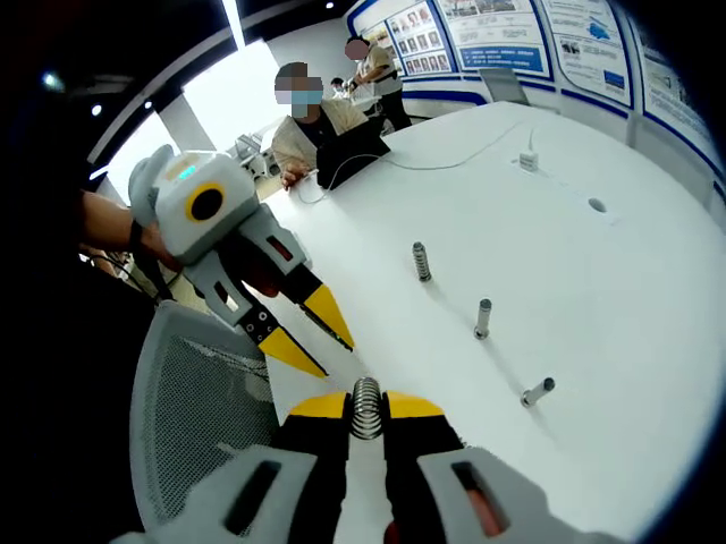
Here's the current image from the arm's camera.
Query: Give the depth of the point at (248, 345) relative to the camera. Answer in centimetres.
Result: 31.7
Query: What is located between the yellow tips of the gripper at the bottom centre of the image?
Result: A coiled metal spring
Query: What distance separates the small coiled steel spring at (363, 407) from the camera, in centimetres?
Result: 10.2
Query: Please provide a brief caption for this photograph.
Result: Yellow-tipped grippers working at a white table
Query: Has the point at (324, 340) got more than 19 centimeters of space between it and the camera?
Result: yep
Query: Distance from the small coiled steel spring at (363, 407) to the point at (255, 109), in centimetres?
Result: 452.4
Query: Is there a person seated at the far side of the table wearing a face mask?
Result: Yes
